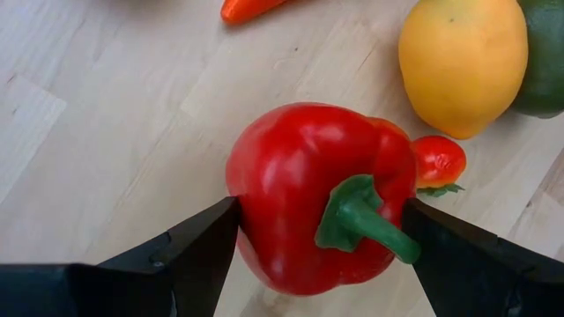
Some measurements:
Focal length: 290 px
**What is the distance between the camera and the tiny tomato near (438, 160), in inches? Format: JSON**
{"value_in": 6.1}

**Less than 6.9 inches between the lens and the red pepper near (318, 194)? Format: JSON**
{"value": true}

**How far back from the lens is the green stem near (358, 216), in inches? Format: JSON**
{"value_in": 3.5}

**Estimate the distance from the camera to the spot at pixel (145, 130). In inches, please. Format: JSON**
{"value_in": 6.0}

**Where along the depth axis is the spot at pixel (22, 114), counting from the camera, in inches? Format: JSON**
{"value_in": 5.5}

**dist the green stem near (358, 216) to the tiny tomato near (438, 160), in inches? Format: JSON**
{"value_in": 3.6}

**Does the gap between the lens and the spot at pixel (25, 190) exceed 12 inches? Format: JSON**
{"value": false}

